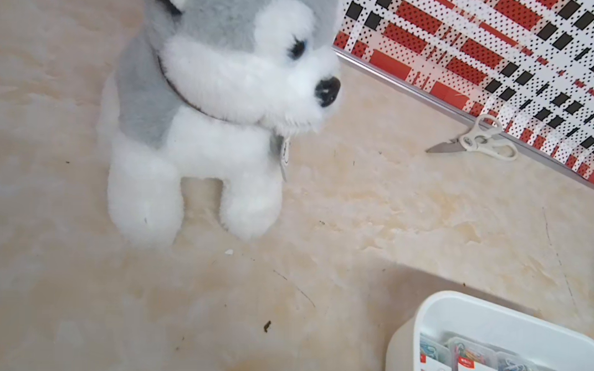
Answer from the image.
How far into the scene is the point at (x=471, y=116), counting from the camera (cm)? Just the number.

62.5

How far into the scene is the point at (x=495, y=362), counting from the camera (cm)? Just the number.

32.3

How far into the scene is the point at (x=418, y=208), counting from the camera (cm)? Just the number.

43.6

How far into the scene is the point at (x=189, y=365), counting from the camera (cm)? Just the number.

26.4

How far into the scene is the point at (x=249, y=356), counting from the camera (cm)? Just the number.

28.0

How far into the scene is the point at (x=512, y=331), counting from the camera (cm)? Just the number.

32.2

